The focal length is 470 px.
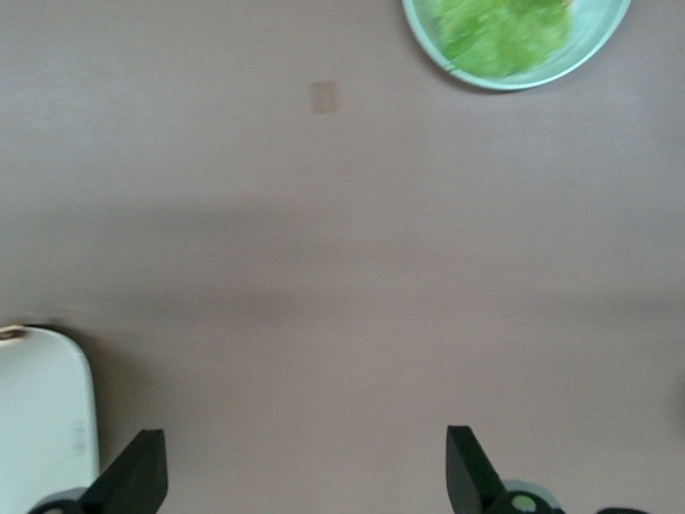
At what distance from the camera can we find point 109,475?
11.9 cm

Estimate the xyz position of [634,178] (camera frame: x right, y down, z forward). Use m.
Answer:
(0.284, -0.076, 0.460)

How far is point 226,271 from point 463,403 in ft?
0.975

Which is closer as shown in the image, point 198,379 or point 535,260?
point 535,260

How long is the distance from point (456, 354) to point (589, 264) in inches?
6.47

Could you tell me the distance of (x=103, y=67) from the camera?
46.8cm

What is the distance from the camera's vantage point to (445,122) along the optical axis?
0.460 m

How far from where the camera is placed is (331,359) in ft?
1.712

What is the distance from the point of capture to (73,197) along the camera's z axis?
0.499 metres

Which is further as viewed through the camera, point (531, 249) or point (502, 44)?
point (531, 249)

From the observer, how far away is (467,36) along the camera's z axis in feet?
1.357

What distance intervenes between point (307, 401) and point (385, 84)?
0.348m

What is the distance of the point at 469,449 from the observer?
0.428 ft

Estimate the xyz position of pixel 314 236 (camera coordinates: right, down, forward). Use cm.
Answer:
(-2.9, -2.2, 49.2)

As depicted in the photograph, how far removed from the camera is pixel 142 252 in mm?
508

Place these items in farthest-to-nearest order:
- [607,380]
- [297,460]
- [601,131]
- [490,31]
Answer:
[297,460] → [607,380] → [601,131] → [490,31]

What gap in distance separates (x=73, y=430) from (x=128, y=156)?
0.299m

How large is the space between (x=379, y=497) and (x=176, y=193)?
1.371 feet

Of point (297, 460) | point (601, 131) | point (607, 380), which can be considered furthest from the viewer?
point (297, 460)

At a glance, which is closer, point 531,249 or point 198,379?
point 531,249

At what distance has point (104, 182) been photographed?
1.619ft

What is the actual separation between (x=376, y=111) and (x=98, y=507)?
414mm

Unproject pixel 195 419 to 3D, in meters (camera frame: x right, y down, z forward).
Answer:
(-0.172, 0.190, 0.550)
